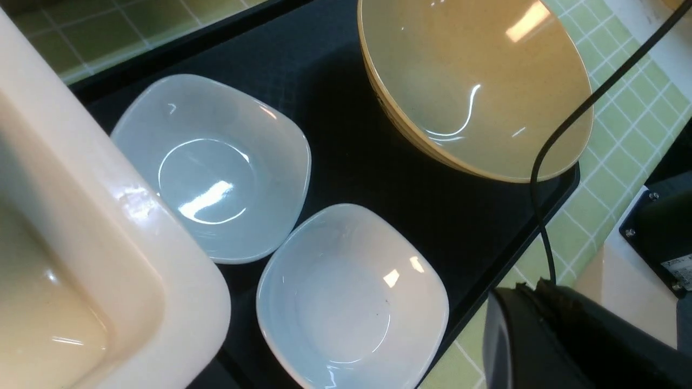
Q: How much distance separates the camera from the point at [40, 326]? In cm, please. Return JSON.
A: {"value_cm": 27.2}
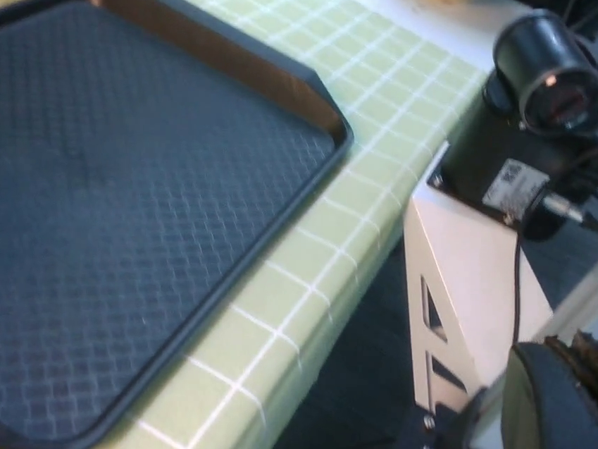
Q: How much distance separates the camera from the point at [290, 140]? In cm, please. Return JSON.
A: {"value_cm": 53.0}
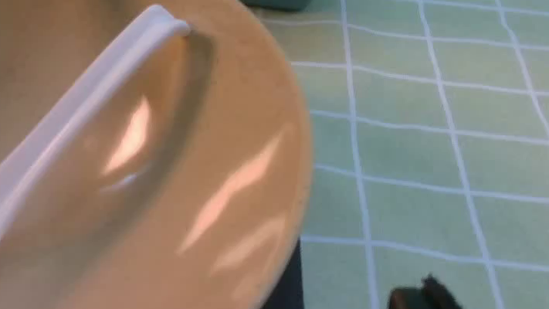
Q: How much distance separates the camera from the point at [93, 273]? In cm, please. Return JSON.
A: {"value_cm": 23.1}
